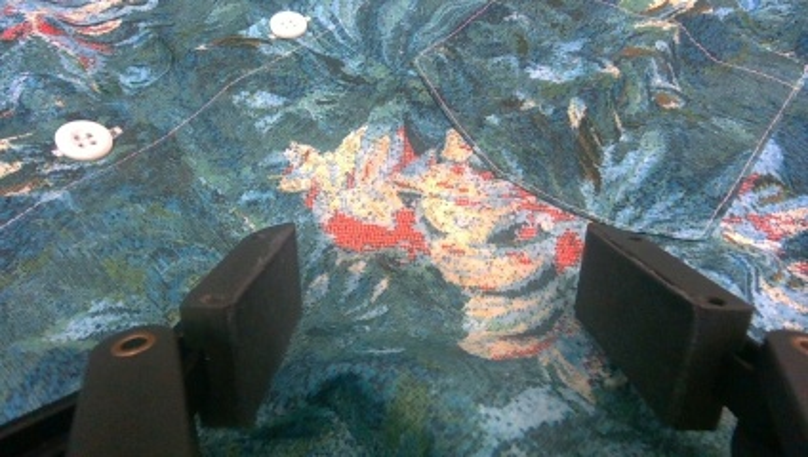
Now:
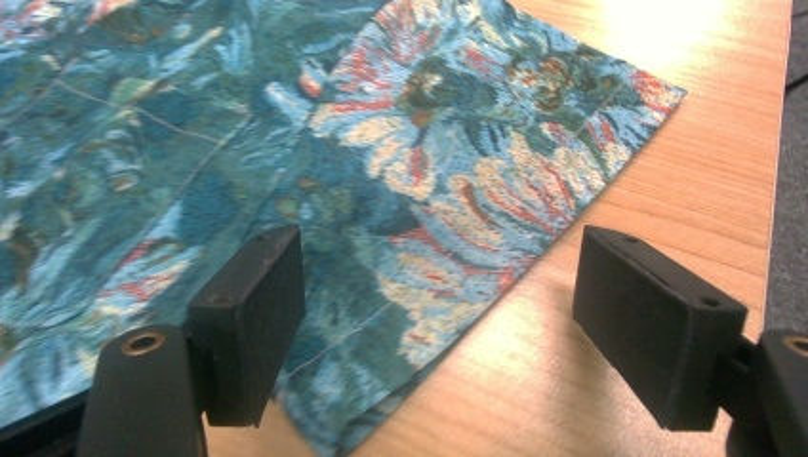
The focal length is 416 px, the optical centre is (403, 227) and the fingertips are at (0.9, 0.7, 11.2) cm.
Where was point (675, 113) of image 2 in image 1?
out of view
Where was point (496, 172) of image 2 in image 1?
out of view
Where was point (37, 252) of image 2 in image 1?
[599, 149]
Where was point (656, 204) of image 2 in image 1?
out of view
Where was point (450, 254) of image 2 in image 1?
out of view
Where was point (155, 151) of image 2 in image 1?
[690, 75]
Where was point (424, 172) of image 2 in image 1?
out of view
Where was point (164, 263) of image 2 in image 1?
[778, 205]
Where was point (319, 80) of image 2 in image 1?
out of view
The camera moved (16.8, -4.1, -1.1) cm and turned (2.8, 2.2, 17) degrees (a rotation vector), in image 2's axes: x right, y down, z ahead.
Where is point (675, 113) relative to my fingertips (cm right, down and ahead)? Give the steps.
In image 1: out of view, so can't triangulate
Estimated depth ≈ 13.3 cm
Right of the camera = (x − centre x) × depth / focal length = (675 − 403) × 13.3 / 416 = 8.7 cm
Down from the camera = (y − centre y) × depth / focal length = (113 − 227) × 13.3 / 416 = -3.6 cm
Offset = (right, down, depth) − fingertips = (8.7, -3.6, 13.3) − (0.9, 0.7, 11.2) = (7.8, -4.3, 2.1) cm
Between the fingers? no
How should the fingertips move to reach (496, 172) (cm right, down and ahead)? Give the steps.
In image 1: out of view, so can't triangulate
Estimated depth ≈ 13.1 cm
Right of the camera = (x − centre x) × depth / focal length = (496 − 403) × 13.1 / 416 = 2.9 cm
Down from the camera = (y − centre y) × depth / focal length = (172 − 227) × 13.1 / 416 = -1.7 cm
Offset = (right, down, depth) − fingertips = (2.9, -1.7, 13.1) − (0.9, 0.7, 11.2) = (2.0, -2.4, 1.9) cm
Between the fingers? no
